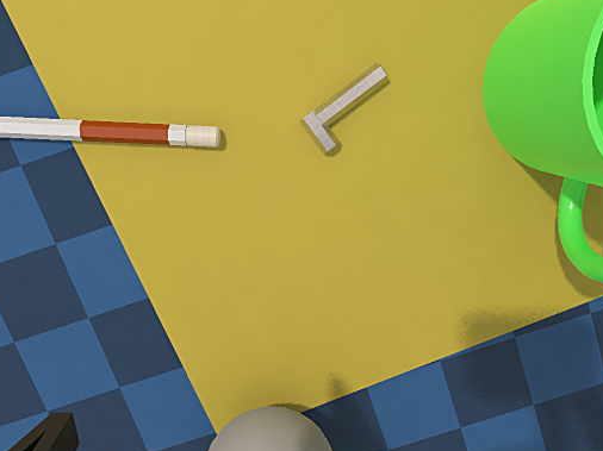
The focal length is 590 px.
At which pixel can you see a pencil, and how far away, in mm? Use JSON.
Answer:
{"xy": [75, 130], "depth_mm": 267}

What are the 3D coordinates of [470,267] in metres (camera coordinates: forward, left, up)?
(0.288, -0.083, -0.021)

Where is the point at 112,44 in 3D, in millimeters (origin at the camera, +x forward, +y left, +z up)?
(268, 85, 81)

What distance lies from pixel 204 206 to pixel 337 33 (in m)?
0.101

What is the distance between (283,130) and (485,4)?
10.7 cm

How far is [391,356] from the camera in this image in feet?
0.976

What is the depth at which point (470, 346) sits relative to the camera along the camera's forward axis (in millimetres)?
296

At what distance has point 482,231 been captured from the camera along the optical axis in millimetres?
285

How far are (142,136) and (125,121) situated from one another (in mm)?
14

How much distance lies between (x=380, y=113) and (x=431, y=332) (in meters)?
0.112

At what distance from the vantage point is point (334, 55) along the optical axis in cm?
26.9

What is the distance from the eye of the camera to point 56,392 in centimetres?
30.1

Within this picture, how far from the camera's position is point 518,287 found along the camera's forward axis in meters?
0.290

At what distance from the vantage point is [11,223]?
0.933ft

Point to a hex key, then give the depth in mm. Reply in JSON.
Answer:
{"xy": [341, 106], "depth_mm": 265}

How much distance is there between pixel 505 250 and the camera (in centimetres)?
28.7
